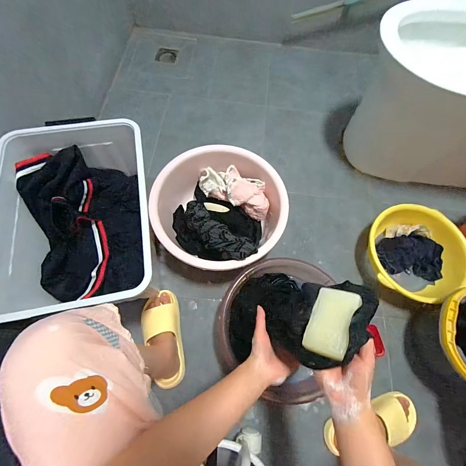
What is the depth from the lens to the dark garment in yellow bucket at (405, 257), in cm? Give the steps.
Edges: (375, 247), (442, 260)
Real size across the line of sight ~ 22.7 cm
Apparent size = sqrt((442 - 375)**2 + (260 - 247)**2) = 68 px
Focal length ~ 250 px
Depth = focal length * real size / apparent size = 250 * 22.7 / 68 = 83.5 cm
